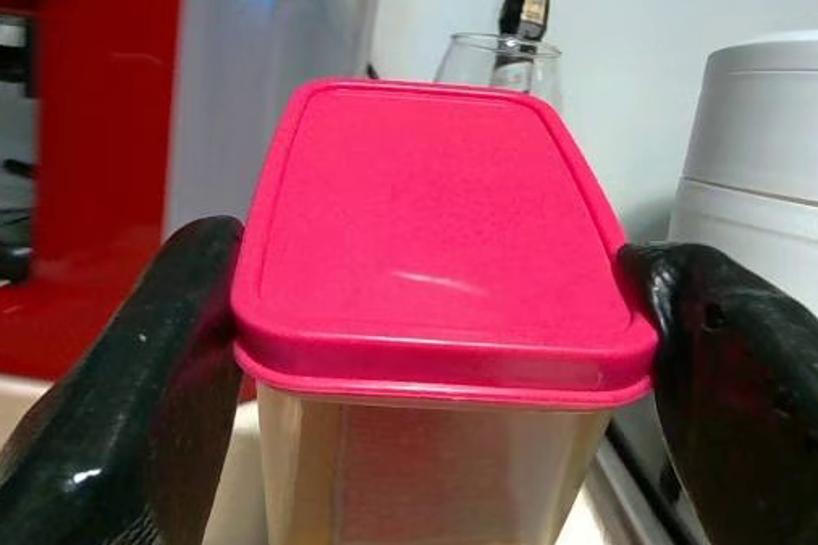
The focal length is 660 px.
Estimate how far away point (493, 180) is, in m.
0.117
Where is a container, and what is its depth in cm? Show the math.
Location: (443, 342)
Edge pixels: (238, 330), (655, 345)
Size in the image = sqrt((655 - 238)^2 + (345 - 330)^2) = 417 px
Physical size: about 5.1 cm
Depth = focal length * physical size / size in the image = 660 * 5.1 / 417 = 8.1 cm
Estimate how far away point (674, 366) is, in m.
0.084
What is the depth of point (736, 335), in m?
0.072
